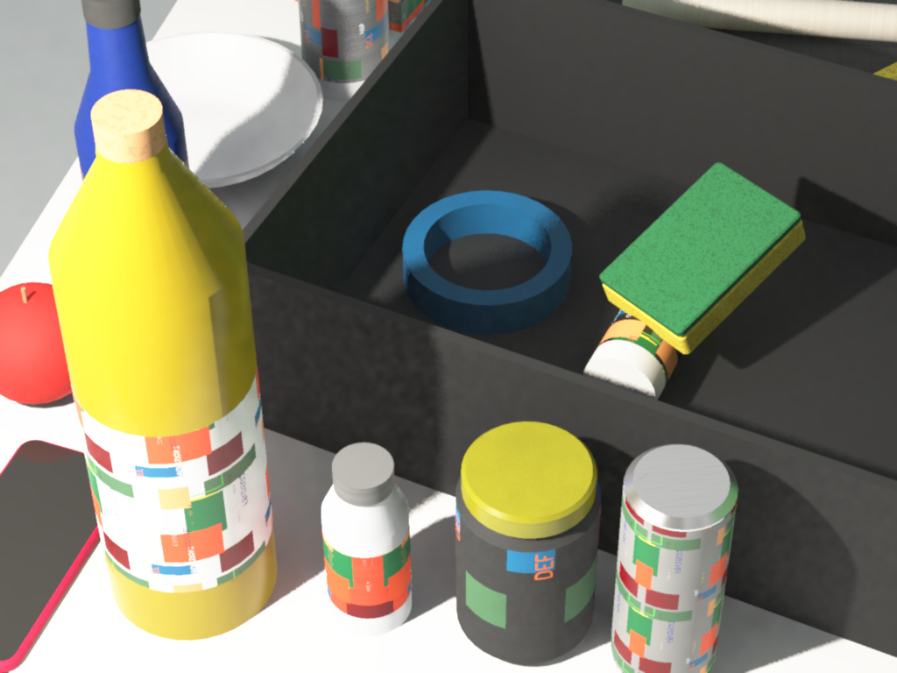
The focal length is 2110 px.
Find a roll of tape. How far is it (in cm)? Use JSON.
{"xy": [485, 303], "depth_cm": 121.7}
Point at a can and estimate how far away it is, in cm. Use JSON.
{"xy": [672, 560], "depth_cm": 97.9}
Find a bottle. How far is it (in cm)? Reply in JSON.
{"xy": [366, 542], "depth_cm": 103.0}
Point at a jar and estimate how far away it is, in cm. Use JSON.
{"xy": [526, 541], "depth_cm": 100.0}
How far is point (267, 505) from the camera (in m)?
1.06
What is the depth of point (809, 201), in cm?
129.1
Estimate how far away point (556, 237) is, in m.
1.26
